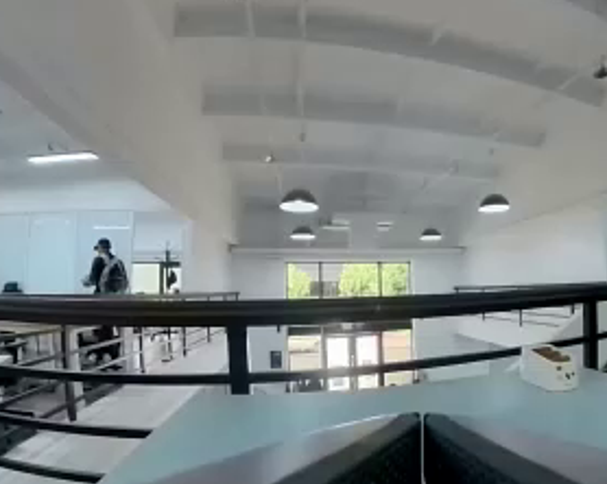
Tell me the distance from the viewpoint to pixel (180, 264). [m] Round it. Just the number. 5.4
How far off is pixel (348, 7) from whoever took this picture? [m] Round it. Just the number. 3.2
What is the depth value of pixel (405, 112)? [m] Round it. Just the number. 4.9
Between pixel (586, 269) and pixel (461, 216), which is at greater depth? pixel (461, 216)
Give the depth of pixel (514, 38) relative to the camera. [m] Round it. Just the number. 3.0
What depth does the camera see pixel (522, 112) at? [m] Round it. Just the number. 4.3
